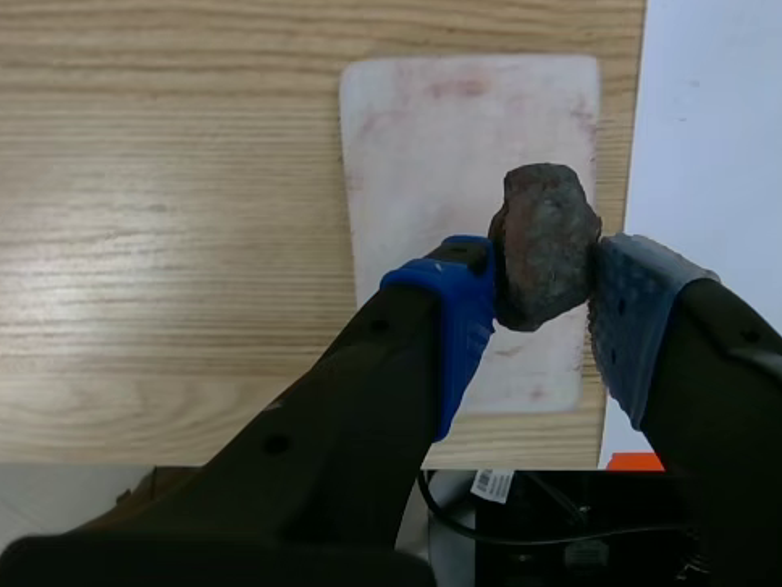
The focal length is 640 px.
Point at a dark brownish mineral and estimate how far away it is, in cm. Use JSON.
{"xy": [545, 232], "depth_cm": 12.6}
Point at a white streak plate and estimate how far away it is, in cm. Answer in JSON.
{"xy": [435, 144], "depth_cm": 15.1}
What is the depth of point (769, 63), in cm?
15.7
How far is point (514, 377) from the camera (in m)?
0.177
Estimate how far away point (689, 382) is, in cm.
10.3
